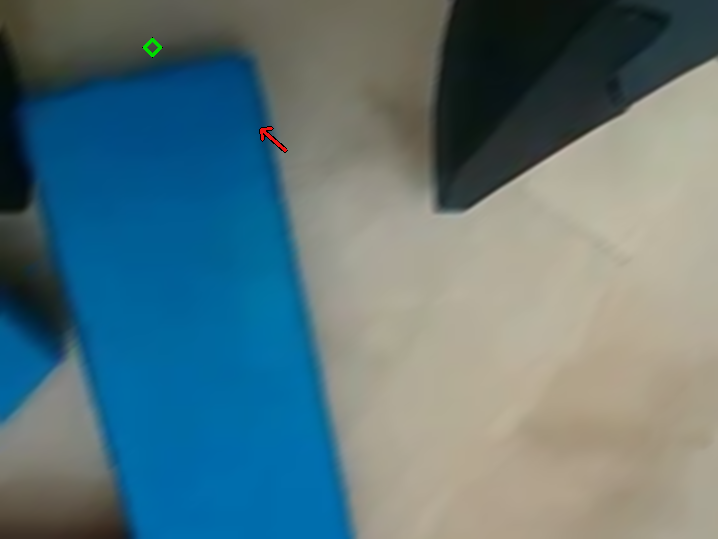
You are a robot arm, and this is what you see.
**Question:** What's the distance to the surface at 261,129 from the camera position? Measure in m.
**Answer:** 0.098

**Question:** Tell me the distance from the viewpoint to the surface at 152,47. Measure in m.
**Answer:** 0.109

